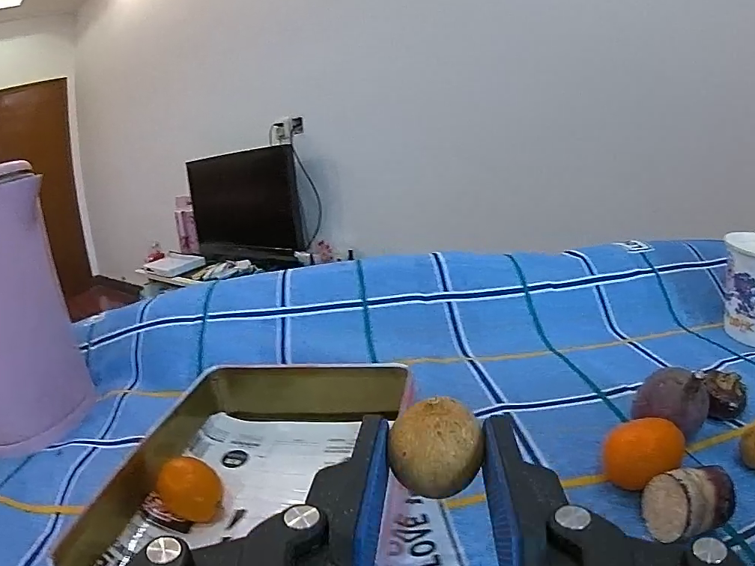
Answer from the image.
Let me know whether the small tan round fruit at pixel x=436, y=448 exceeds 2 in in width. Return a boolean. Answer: false
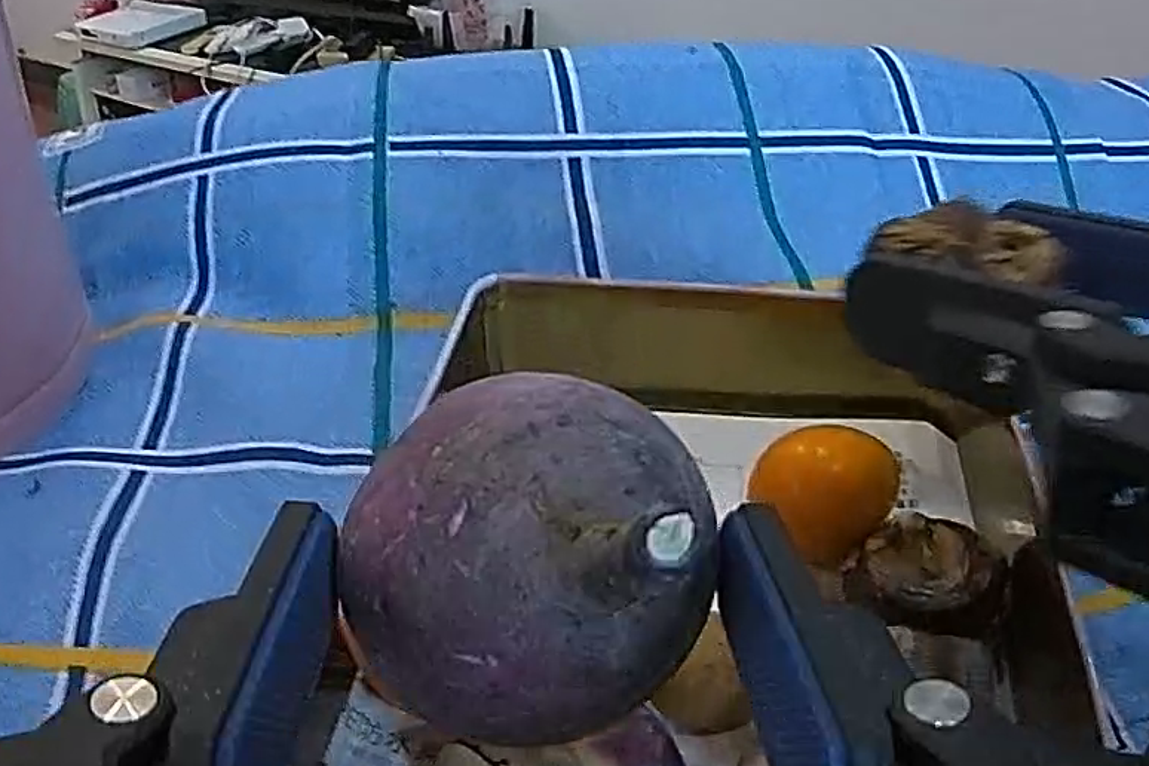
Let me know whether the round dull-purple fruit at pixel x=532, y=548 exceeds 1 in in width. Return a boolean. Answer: true
